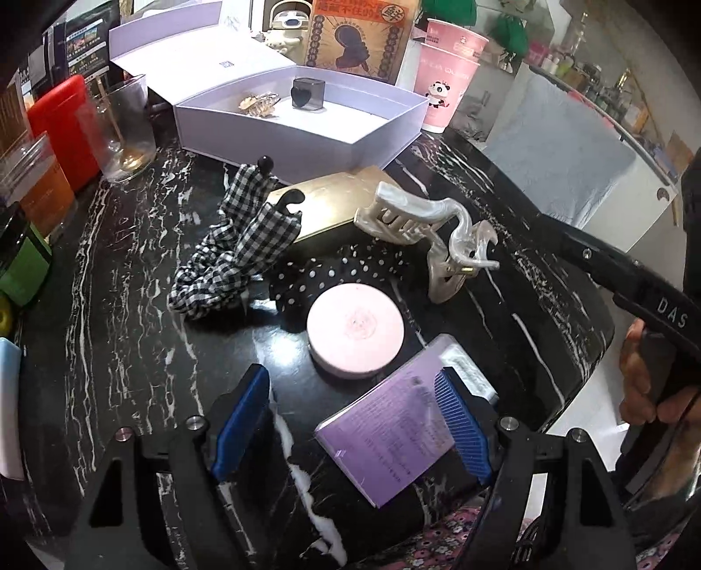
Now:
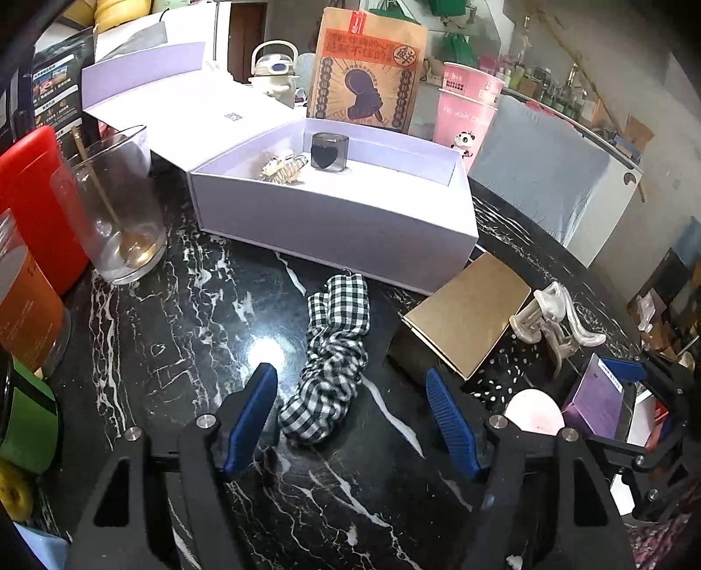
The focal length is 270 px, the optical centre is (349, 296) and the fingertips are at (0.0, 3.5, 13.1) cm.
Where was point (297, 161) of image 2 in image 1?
[269, 98]
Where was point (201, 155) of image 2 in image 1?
[188, 93]
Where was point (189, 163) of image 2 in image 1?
[176, 99]
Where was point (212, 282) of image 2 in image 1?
[173, 180]
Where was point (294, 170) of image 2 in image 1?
[267, 106]
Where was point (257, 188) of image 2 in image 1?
[229, 118]
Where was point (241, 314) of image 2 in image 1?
[180, 200]
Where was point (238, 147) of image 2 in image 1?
[221, 87]
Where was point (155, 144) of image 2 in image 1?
[157, 86]
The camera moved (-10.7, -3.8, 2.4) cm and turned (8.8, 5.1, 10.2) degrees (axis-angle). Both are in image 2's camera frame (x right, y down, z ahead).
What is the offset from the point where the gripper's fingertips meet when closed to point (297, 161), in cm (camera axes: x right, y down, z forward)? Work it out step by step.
Same point in image 1: (269, 98)
Lens distortion: too large to triangulate
Estimated depth ≈ 25.9 cm
Right of the camera ≈ -5.6 cm
Down from the camera ≈ -14.5 cm
From the fingertips = (right, down, depth) − fingertips = (-5.6, -14.5, 25.9) − (0.0, 3.5, 13.1) = (-5.6, -18.0, 12.8) cm
Is that point where the fingertips would close? no
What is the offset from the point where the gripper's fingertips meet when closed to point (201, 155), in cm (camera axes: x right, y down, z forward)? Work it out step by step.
Same point in image 1: (188, 93)
Lens distortion: too large to triangulate
Estimated depth ≈ 18.5 cm
Right of the camera ≈ -12.9 cm
Down from the camera ≈ -12.3 cm
From the fingertips = (right, down, depth) − fingertips = (-12.9, -12.3, 18.5) − (0.0, 3.5, 13.1) = (-12.9, -15.8, 5.4) cm
Is that point where the fingertips would close? no
